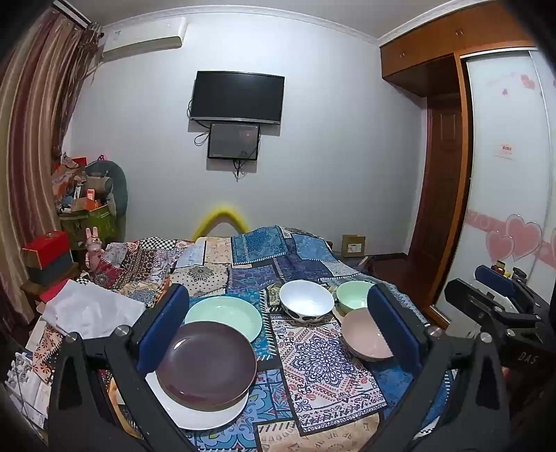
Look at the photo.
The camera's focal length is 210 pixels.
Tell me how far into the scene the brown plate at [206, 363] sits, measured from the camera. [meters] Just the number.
0.3

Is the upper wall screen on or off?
It looks off; the screen is dark

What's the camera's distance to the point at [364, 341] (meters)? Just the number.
0.4

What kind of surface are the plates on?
A patterned patchwork cloth

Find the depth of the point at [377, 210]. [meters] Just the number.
2.1

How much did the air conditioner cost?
Can't tell from the photo

